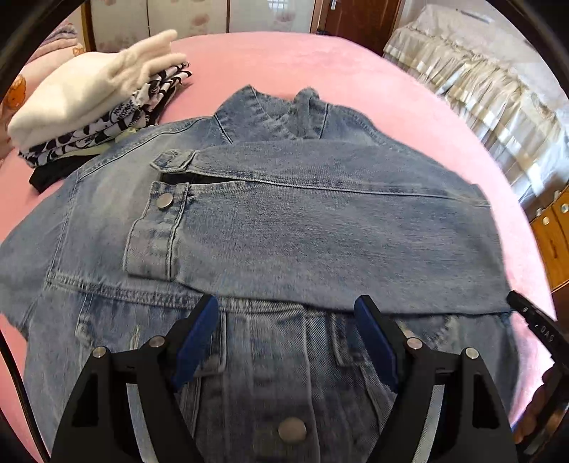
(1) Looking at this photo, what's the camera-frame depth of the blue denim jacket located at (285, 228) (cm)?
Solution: 17.8
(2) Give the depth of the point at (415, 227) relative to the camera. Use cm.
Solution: 19.1
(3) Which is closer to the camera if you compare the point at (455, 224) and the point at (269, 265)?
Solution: point at (269, 265)
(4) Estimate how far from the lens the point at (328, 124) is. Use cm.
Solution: 22.8
